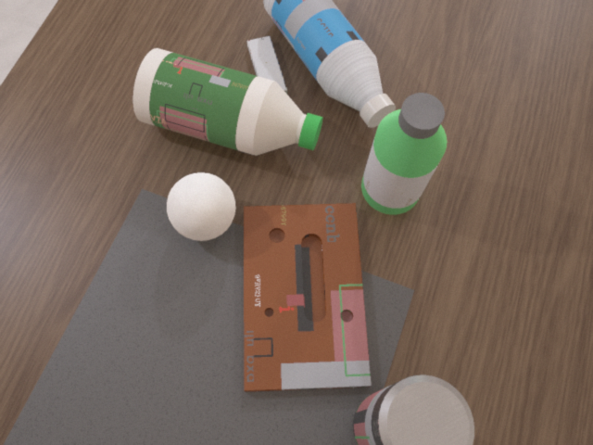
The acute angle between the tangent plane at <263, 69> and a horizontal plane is 0 degrees.
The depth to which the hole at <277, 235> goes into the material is 0.5 centimeters.
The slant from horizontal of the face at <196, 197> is 8 degrees.
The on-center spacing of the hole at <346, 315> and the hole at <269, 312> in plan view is 6.3 centimeters.
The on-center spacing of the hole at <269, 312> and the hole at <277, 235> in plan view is 6.7 centimeters.
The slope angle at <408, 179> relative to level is 90 degrees.
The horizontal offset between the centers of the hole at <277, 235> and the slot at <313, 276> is 4.8 centimeters.
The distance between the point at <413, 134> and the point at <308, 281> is 15.4 centimeters.
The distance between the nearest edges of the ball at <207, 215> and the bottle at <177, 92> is 3.3 centimeters.
